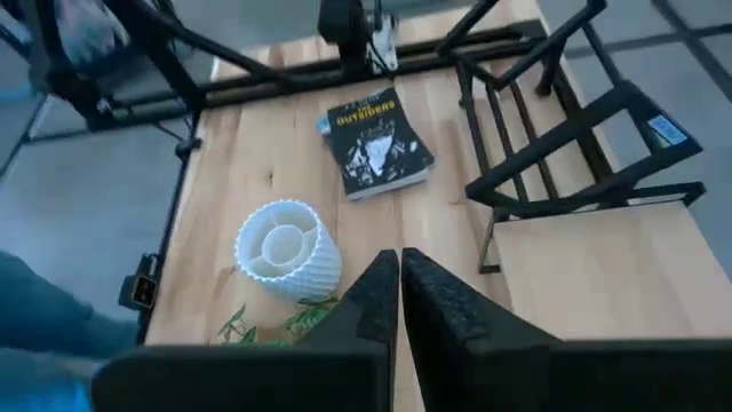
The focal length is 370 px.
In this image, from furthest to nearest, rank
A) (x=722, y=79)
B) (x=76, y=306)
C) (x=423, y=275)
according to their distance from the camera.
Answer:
1. (x=722, y=79)
2. (x=76, y=306)
3. (x=423, y=275)

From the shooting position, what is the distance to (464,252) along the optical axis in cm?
55.7

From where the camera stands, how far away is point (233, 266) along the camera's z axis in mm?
615

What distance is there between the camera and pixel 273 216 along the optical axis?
0.518 m

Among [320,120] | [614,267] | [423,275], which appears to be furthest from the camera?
[320,120]

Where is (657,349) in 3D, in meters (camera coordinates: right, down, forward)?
(0.028, 0.014, 0.036)

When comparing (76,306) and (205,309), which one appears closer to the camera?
(205,309)

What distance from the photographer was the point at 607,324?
337mm

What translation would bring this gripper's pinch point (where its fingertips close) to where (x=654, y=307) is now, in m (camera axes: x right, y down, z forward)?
(0.257, 0.076, 0.229)

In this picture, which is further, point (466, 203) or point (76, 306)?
point (76, 306)

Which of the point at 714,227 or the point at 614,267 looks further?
the point at 714,227

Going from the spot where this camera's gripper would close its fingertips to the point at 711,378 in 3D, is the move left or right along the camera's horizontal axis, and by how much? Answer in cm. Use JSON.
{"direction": "right", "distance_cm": 2.3}

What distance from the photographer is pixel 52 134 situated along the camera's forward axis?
2.278 meters

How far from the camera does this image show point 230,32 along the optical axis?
7.670 ft

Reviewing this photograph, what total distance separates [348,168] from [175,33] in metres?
0.404

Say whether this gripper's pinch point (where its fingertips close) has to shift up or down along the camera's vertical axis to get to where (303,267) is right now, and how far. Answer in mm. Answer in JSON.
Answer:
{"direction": "down", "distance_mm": 59}

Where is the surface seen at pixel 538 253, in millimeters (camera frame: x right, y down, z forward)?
(181, 51, 386)

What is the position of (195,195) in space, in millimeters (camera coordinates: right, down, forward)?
(-327, -18, 710)

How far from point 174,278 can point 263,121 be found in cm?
35.4

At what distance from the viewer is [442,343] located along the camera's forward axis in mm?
67

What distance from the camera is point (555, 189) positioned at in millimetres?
529

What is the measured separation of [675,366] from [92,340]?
1.413 metres

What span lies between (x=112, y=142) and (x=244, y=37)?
995mm

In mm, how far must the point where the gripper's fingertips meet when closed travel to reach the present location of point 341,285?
470

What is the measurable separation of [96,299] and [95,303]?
2.0 centimetres

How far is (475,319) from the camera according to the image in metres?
0.066

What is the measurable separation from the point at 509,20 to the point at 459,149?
0.361 meters
